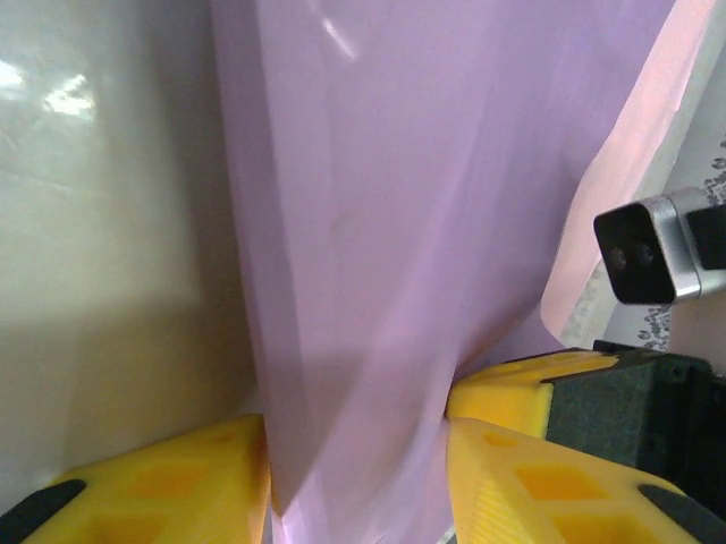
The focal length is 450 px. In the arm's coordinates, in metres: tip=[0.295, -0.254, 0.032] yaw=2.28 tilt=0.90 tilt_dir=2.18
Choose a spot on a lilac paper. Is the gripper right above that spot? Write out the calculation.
Lilac paper: at (414, 141)
Where the gripper would land: (300, 399)
Error right in the picture ~ 0.042 m
Error up in the picture ~ 0.051 m
Picture right, in the arm's axes = (cos(yaw), sin(yaw)) = (cos(2.28), sin(2.28)) = (-0.651, 0.759)
Picture up, in the arm's axes = (-sin(yaw), cos(yaw)) = (-0.759, -0.651)
Move = error right * picture right + error up * picture up = 0.042 * (-0.651, 0.759) + 0.051 * (-0.759, -0.651) = (-0.066, -0.001) m
Goal = tip + move = (0.295, -0.254) + (-0.066, -0.001) = (0.229, -0.255) m
Distance to move = sqrt((-0.066)**2 + (-0.001)**2) = 0.066 m
Lined up (within 0.02 m)? 0.066 >= 0.02, so no
